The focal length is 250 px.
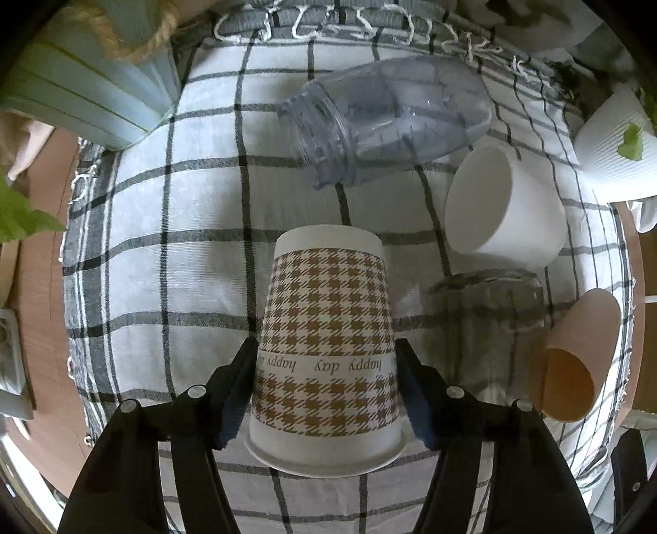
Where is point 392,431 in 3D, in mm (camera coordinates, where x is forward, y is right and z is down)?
(78, 25, 56)

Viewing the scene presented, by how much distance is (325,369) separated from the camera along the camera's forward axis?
0.079 meters

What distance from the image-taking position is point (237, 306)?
0.141 metres

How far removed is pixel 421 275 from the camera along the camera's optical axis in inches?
5.86

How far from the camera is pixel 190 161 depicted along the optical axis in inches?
5.84

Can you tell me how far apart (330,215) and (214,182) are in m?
0.081

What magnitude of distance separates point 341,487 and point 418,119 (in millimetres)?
232

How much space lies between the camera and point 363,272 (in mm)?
94

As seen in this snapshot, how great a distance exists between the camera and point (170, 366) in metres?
0.134

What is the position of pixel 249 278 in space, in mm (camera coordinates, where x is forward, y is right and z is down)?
(143, -44, 0)

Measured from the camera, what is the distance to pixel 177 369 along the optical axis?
13.4 centimetres

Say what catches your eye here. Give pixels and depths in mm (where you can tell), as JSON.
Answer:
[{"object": "pale blue pot", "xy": [83, 90]}, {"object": "white cup", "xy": [505, 212], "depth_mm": 91}, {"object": "clear plastic jar", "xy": [390, 119]}, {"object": "pink-brown cup", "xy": [575, 357]}, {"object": "upturned glass", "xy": [488, 312]}, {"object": "checked cloth", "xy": [163, 246], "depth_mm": 142}]

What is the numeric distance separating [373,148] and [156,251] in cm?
14.7

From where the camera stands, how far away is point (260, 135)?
15.2cm

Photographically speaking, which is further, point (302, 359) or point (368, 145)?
point (368, 145)

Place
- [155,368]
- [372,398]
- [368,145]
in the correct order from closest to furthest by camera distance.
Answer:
1. [372,398]
2. [368,145]
3. [155,368]

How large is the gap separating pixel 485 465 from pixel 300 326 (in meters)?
0.209

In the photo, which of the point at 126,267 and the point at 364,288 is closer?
the point at 364,288
